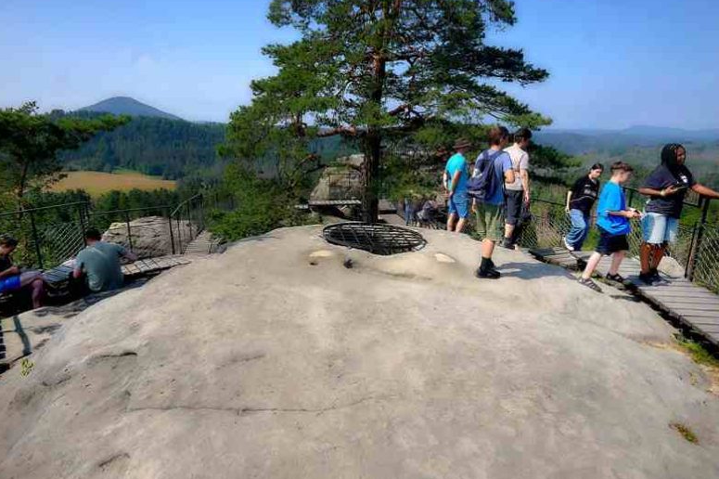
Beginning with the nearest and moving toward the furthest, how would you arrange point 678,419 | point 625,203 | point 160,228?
1. point 678,419
2. point 625,203
3. point 160,228

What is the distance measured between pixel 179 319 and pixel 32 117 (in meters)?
12.3

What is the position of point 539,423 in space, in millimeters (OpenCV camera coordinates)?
(1253, 1278, 3079)

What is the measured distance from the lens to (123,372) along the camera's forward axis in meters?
3.67

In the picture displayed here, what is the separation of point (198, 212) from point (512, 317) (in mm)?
19318

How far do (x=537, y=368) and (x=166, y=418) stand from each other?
9.59ft

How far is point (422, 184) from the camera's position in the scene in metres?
13.5

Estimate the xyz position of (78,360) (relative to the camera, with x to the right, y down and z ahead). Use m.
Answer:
(-2.58, 1.11, 4.08)

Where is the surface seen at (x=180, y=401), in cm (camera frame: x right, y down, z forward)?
(-129, 116, 320)

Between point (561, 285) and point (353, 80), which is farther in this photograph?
point (353, 80)

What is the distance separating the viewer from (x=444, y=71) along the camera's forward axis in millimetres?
13166

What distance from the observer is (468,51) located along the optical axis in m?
13.8

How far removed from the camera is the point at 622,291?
20.7 feet

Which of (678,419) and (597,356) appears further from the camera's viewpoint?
(597,356)

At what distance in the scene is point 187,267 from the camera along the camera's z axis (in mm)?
5853

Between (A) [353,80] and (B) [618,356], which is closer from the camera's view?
(B) [618,356]

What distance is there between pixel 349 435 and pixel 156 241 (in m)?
19.9

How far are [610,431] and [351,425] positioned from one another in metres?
1.83

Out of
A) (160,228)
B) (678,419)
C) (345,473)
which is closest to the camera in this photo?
(345,473)

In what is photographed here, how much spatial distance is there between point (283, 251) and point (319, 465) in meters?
4.10

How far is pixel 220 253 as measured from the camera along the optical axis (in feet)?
21.5

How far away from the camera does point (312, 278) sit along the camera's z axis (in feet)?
17.9

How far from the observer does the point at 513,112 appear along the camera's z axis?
1318cm
